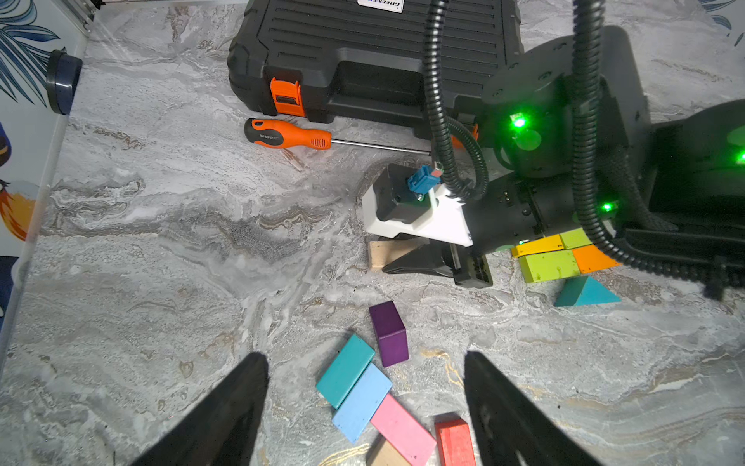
Q: Does the red block near (454,441) sit on the left-hand side of the gripper in this picture?
A: no
Q: Based on the wrist camera, what up or down move of the end effector aligns it with the teal block near (346,369)? Answer in cm.
A: down: 15.5 centimetres
Q: What do the fingertips have to move, sideways, up/down and forward/back, to reach the orange-handled screwdriver? Answer in cm.
A: left: 9.9 centimetres, up: 2.9 centimetres and forward: 27.8 centimetres
Q: By how much should the gripper move forward to bring its tips level with the pink block near (402,430)? Answer in cm.
A: approximately 7.5 centimetres
Q: What about the purple block near (388,332), within 8.1 centimetres of the jaw tips?
A: no
Q: In the image seen by the wrist camera, must the arm shift upward or downward to aim at the light blue block near (361,400)?
A: down
Q: Estimate how far the pink block near (402,430) sits to the left or right of the gripper tips. Answer in cm.
A: right: 3.4 centimetres
